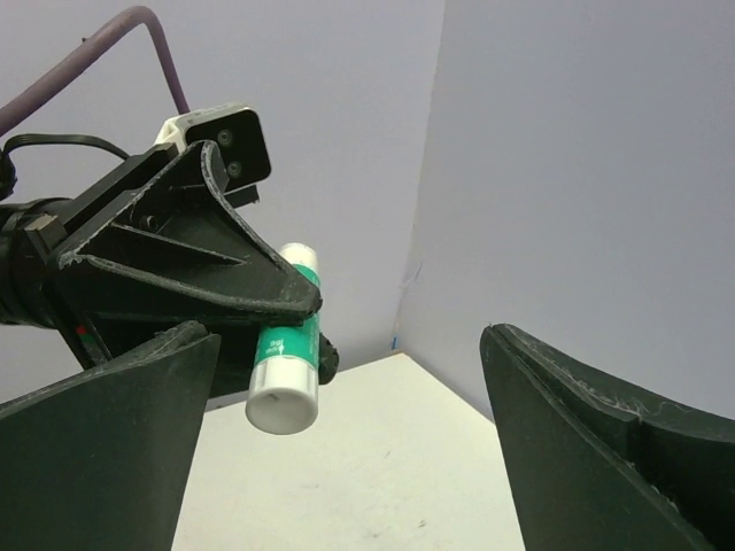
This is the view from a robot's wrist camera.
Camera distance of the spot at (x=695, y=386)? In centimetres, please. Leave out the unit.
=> 53.7
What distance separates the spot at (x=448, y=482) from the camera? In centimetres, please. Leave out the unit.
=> 65.5
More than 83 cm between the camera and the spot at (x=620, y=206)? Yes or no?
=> no
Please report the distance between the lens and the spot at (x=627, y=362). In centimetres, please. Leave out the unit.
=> 59.5
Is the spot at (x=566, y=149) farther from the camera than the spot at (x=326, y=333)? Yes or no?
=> no
